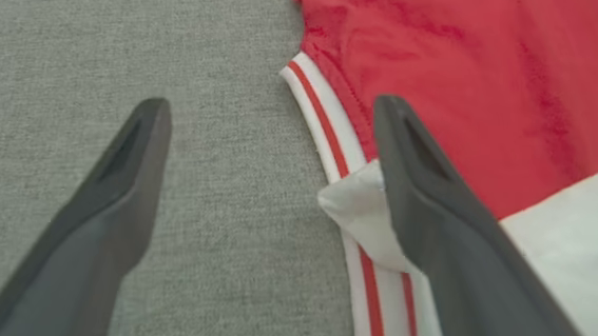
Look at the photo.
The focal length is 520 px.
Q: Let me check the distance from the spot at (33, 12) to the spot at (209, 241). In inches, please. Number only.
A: 5.1
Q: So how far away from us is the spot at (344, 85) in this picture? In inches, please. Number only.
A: 7.3
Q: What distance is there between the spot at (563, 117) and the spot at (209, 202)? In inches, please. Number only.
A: 5.1
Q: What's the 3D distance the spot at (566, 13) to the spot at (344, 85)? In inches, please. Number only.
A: 4.5
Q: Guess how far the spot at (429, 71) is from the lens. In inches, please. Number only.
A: 7.7
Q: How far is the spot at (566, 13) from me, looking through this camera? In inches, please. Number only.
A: 8.9
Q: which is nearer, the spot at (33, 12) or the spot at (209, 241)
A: spot at (209, 241)
